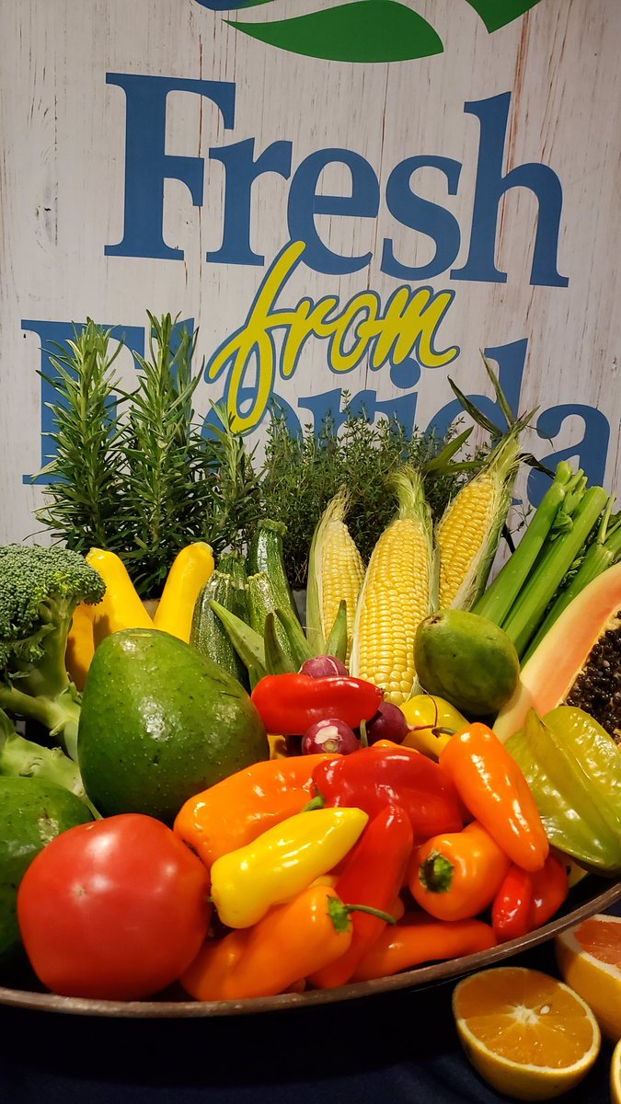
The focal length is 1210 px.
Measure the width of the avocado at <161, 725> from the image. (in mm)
108
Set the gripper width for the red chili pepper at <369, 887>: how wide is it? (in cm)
3.0
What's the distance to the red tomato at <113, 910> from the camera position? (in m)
0.573
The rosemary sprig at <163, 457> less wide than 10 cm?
Yes
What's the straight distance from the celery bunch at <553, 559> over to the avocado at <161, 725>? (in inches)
14.8
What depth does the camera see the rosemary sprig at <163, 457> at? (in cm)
93.1
